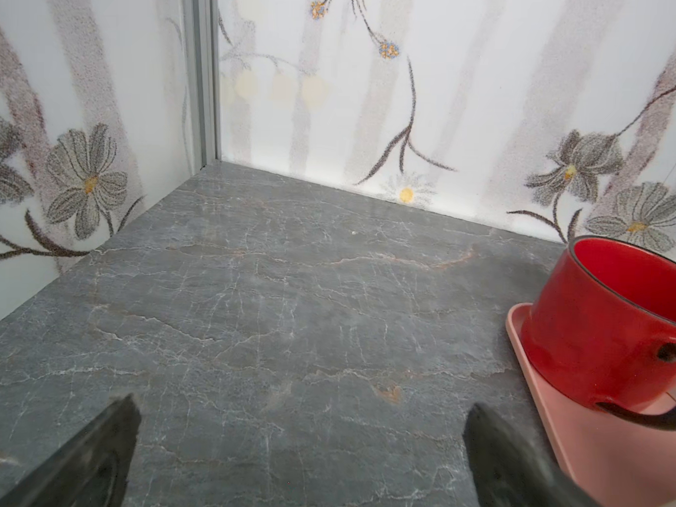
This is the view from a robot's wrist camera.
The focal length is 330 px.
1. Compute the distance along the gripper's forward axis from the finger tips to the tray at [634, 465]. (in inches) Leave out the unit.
2
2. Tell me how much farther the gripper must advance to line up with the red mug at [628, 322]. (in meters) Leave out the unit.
0.08
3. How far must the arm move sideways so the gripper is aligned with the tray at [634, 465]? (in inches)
8 to the right
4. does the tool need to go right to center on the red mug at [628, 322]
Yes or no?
Yes.
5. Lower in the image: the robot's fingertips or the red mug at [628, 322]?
The robot's fingertips.
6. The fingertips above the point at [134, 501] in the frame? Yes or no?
Yes.
